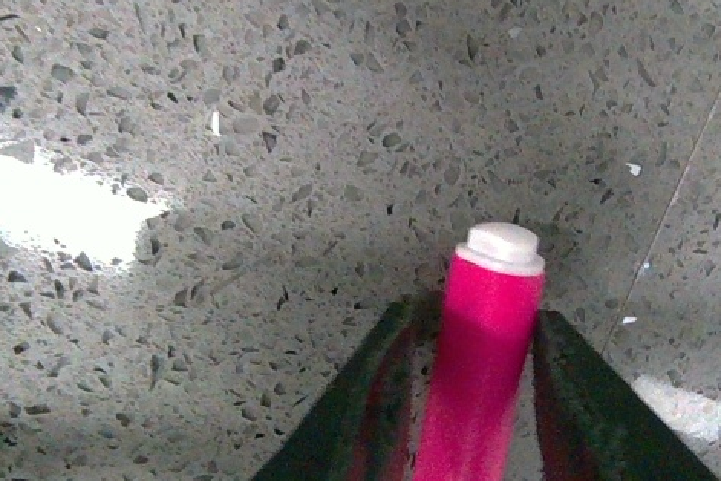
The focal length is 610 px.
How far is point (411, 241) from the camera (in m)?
0.105
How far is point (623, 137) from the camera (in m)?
0.116
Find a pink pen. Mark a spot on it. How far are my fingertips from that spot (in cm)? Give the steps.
Where the fingertips would meet: at (475, 329), depth ≈ 10.0 cm
Pink pen: at (493, 291), depth ≈ 9.1 cm
Forward = object depth - fingertip depth = 9.1 - 10.0 = -0.9 cm
Right of the fingertips ≈ 0.2 cm
Down from the fingertips ≈ -0.8 cm
Distance = sqrt(forward^2 + right^2 + down^2) = sqrt((-0.9)^2 + 0.2^2 + (-0.8)^2) = 1.2 cm
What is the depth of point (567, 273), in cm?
11.6
